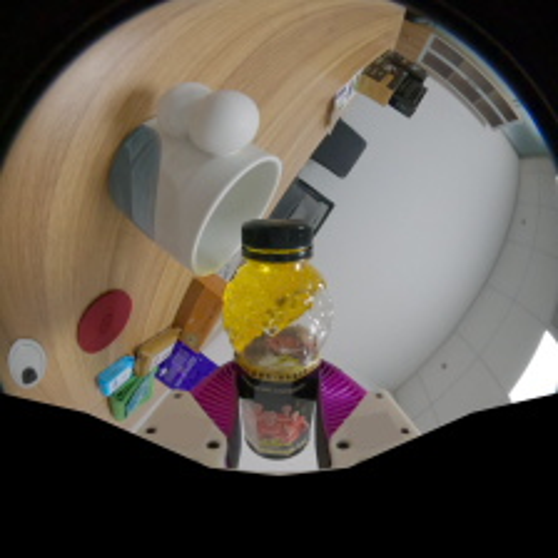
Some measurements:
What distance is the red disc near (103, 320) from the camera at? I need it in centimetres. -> around 17.0 centimetres
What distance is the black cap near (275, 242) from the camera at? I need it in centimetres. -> around 9.4 centimetres
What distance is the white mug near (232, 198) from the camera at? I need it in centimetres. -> around 16.4 centimetres
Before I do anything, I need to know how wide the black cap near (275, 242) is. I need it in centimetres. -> around 1.8 centimetres
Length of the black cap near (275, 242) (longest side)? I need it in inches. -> around 1.3 inches
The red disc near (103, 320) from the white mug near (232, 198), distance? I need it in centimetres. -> around 18.6 centimetres
